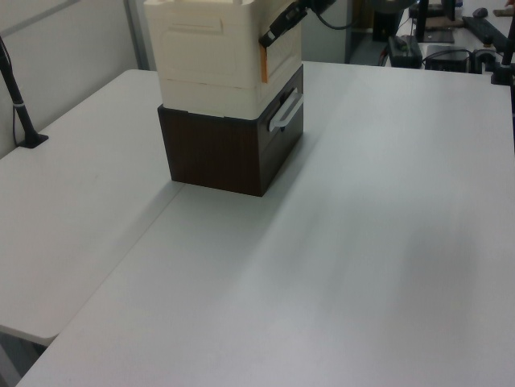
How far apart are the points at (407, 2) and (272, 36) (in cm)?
29.6
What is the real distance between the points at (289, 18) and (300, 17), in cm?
4.4
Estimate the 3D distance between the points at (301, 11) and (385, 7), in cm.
18.8
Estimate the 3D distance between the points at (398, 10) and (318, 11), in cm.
18.6
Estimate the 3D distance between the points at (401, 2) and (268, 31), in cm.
29.5
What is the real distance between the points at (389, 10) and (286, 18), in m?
0.204
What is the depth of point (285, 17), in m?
0.941
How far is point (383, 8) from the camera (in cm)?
82.7
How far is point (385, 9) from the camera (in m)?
0.827
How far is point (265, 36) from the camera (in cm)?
101.3
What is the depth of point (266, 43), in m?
1.026
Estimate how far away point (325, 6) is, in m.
0.950
